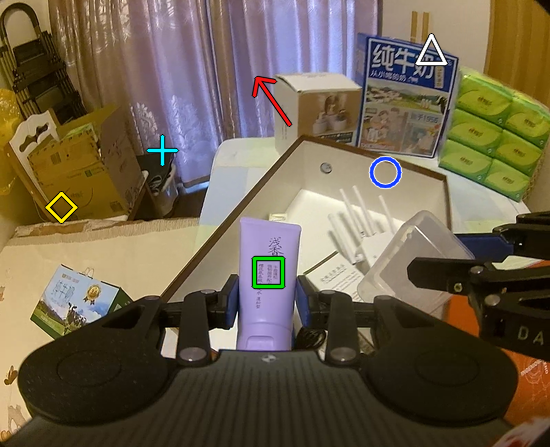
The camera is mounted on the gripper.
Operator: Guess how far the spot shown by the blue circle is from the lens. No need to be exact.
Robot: Approximately 0.37 metres
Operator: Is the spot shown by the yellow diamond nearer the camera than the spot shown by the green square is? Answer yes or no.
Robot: No
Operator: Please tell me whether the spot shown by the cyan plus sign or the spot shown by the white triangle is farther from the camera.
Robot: The spot shown by the cyan plus sign
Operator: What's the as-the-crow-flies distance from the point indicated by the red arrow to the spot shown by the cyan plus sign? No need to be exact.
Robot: Approximately 0.79 metres
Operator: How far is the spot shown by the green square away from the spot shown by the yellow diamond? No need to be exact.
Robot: Approximately 1.15 metres
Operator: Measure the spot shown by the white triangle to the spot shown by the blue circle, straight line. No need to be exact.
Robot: Approximately 0.32 metres
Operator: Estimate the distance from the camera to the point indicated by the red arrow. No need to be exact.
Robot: Approximately 1.24 metres
